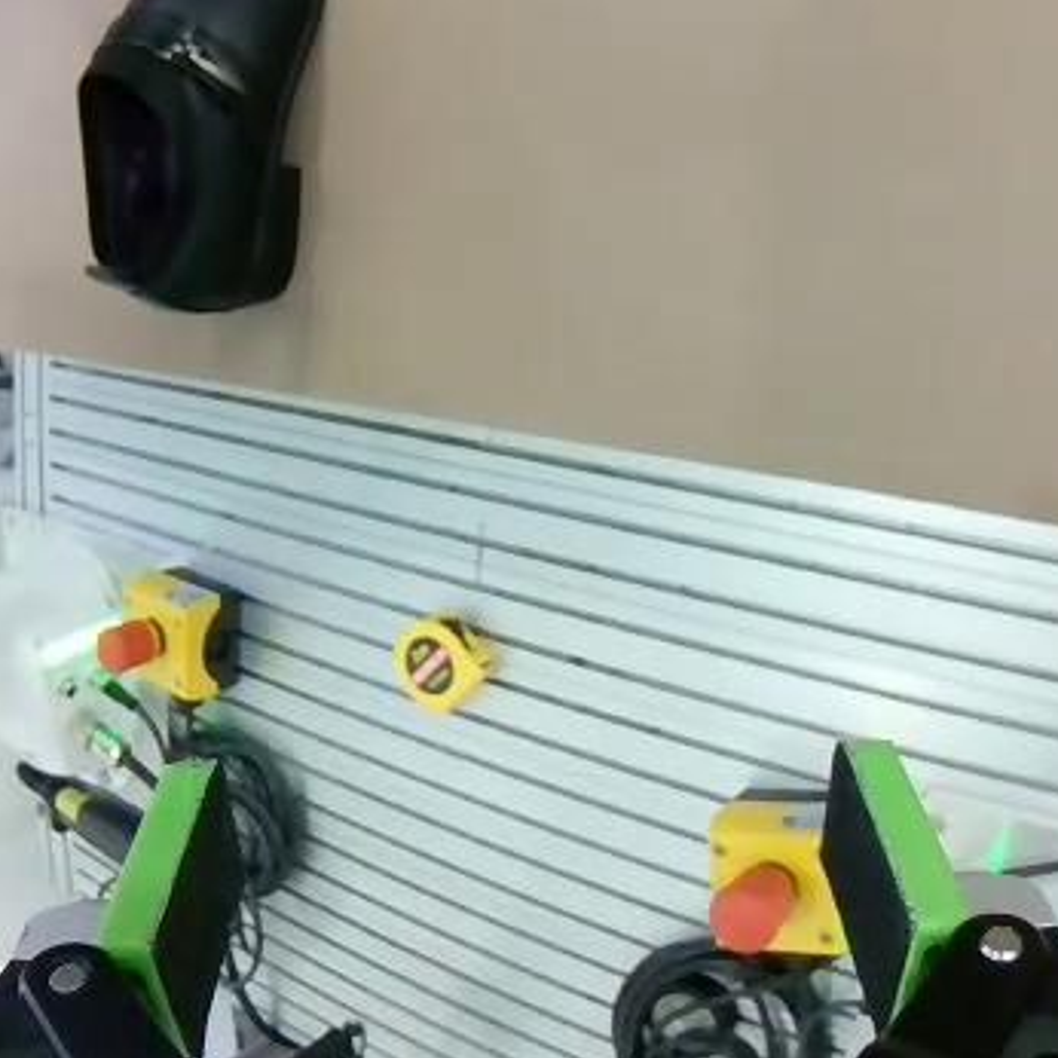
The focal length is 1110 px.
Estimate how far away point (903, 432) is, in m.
0.410
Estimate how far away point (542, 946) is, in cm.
72.5
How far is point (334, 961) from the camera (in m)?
0.845
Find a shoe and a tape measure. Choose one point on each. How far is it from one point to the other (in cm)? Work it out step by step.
Shoe: at (191, 77), depth ≈ 48.1 cm
Tape measure: at (441, 652), depth ≈ 70.4 cm
Difference in the image plane ≈ 31.7 cm
Depth difference = 70.4 − 48.1 = 22.3 cm
Total distance = √(difference in the image plane² + depth difference²) = √(31.7² + 22.3²) = 38.8 cm
